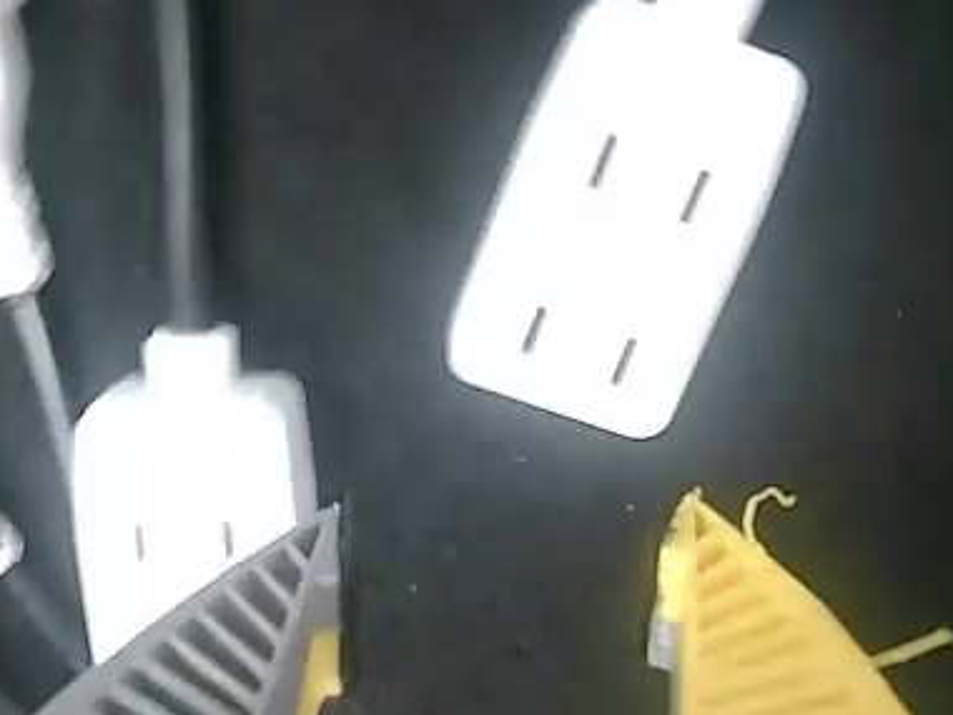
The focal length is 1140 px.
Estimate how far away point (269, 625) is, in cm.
11.0
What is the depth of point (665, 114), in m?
0.133
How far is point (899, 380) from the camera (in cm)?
15.4
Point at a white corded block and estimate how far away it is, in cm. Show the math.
Pixel: (191, 452)
Endpoints: (75, 534), (295, 379)
Span in the image = √((295 − 75)² + (534 − 379)²) = 269 px
Real span ≈ 3.4 cm
Distance from the camera = focal length × real span ÷ span in the image = 1140 × 3.4 ÷ 269 = 14.4 cm
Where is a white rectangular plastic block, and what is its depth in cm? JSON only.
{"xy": [660, 126], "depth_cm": 13.4}
